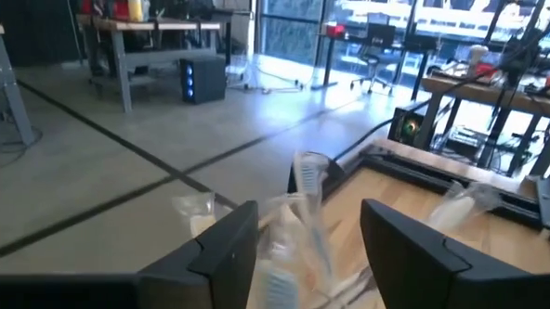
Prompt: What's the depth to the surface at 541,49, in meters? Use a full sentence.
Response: Seen from the camera, the surface at 541,49 lies at a depth of 1.561 m.

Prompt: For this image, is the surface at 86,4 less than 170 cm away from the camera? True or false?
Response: false

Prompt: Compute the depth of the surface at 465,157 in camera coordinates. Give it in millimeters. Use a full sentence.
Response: The estimated depth of the surface at 465,157 from the camera is 2218 mm.

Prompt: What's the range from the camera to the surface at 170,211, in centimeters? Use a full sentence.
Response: The surface at 170,211 sits 176.7 cm from the camera.

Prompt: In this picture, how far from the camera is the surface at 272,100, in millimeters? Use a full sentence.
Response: From the lens, the surface at 272,100 is about 3795 mm away.

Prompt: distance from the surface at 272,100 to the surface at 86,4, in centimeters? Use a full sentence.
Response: The 3D distance between the surface at 272,100 and the surface at 86,4 comes to 219.1 cm.

